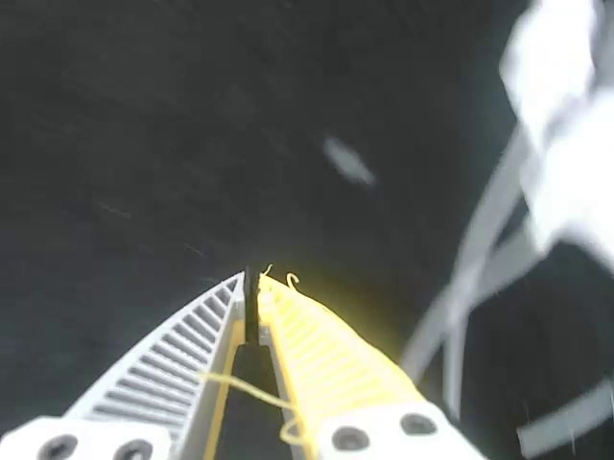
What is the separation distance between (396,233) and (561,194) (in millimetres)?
64

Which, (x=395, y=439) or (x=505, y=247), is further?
(x=505, y=247)

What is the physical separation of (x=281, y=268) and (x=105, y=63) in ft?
0.321

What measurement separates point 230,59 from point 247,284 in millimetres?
86

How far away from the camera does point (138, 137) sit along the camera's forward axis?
6.13 inches

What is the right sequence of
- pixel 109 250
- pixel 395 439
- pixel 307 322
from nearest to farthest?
1. pixel 395 439
2. pixel 307 322
3. pixel 109 250

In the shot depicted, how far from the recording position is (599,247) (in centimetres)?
15.9

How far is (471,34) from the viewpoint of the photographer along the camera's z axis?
0.559ft

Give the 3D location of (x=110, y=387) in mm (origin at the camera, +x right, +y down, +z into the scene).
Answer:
(-35, 31, 83)

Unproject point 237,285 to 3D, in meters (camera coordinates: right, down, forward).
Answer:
(-0.016, 0.017, 0.123)

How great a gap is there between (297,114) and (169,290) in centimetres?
7.8

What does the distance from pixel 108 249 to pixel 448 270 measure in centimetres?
11.8

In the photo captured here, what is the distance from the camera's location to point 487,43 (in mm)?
170

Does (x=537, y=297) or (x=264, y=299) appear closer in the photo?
(x=264, y=299)

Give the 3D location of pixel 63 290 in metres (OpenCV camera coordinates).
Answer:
(-0.077, 0.022, 0.146)

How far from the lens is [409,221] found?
0.514ft

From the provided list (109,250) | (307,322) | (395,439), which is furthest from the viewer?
(109,250)

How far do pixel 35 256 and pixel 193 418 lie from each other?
0.324ft

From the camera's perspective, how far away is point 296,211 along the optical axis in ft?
0.508

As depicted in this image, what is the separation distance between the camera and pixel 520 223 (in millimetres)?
159

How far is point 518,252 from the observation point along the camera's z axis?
6.19 inches

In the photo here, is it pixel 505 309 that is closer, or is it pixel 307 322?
pixel 307 322

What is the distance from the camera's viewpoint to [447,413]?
14.6 cm
